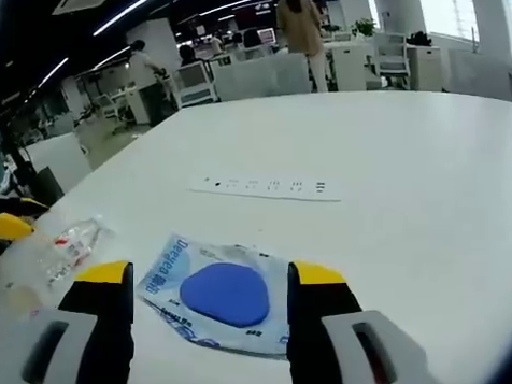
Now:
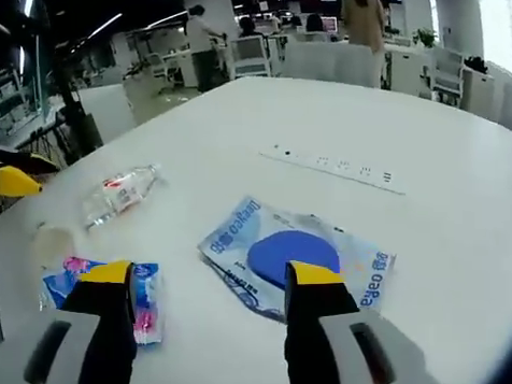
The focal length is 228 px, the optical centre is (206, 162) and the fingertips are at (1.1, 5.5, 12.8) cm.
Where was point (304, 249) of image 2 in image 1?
[232, 278]
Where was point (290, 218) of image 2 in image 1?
[217, 251]
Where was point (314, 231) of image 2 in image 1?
[240, 261]
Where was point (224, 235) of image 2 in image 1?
[155, 276]
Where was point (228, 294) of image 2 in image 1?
[167, 328]
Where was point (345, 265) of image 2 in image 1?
[272, 290]
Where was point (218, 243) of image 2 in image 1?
[153, 285]
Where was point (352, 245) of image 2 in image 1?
[277, 269]
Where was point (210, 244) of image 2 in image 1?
[145, 287]
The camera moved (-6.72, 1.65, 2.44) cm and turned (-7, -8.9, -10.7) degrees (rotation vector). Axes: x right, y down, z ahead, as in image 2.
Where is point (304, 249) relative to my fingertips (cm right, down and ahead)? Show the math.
Match in image 1: (232, 278)
Lens distortion: too large to triangulate
Depth by eye ≈ 22.4 cm
Right of the camera ≈ 11.0 cm
Down from the camera ≈ 9.7 cm
From the fingertips = (right, down, depth) − fingertips = (11.0, 9.7, 22.4) − (1.1, 5.5, 12.8) = (9.9, 4.2, 9.6) cm
Between the fingers? no
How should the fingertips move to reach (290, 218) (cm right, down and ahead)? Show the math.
Match in image 1: (217, 251)
Lens distortion: too large to triangulate
Depth by eye ≈ 26.8 cm
Right of the camera ≈ 10.7 cm
Down from the camera ≈ 7.1 cm
From the fingertips = (right, down, depth) − fingertips = (10.7, 7.1, 26.8) − (1.1, 5.5, 12.8) = (9.6, 1.6, 14.0) cm
Between the fingers? no
